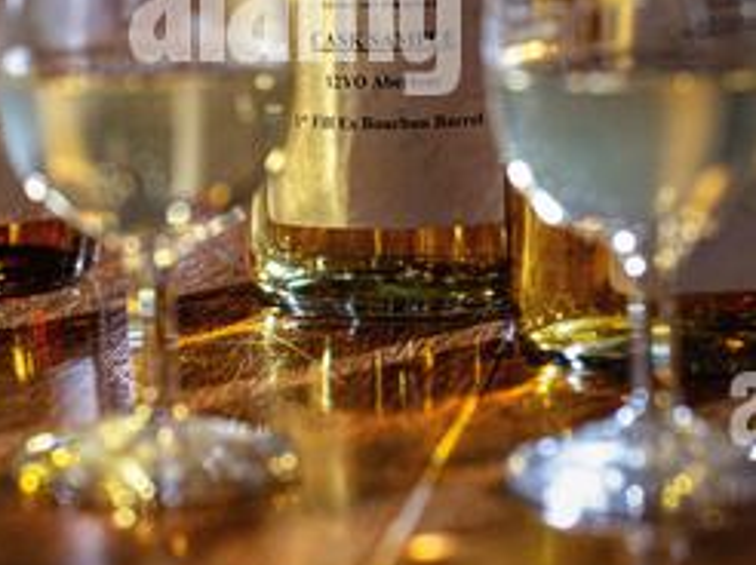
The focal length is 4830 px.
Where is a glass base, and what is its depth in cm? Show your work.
Location: (158, 465)
Opposite edges: (16, 471), (293, 459)
Apparent size = sqrt((293 - 16)^2 + (471 - 459)^2) = 277 px
Real size: about 6.5 cm
Depth = focal length * real size / apparent size = 4830 * 6.5 / 277 = 113.3 cm
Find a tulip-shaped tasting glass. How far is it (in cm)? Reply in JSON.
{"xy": [145, 84], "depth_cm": 112.2}
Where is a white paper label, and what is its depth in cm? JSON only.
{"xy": [388, 78], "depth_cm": 125.0}
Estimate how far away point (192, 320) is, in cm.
128.4
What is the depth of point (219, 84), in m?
1.136
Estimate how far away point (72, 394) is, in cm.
120.4
